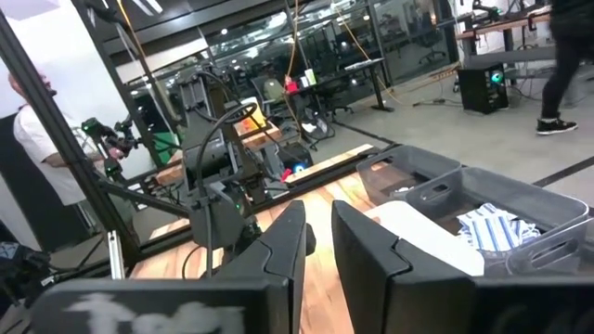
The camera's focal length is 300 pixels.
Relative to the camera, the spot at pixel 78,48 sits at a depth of 2.45 metres.
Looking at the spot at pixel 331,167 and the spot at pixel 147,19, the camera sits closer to the spot at pixel 331,167.
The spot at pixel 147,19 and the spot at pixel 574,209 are 4.38 metres apart.
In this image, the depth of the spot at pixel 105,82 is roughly 2.58 metres.
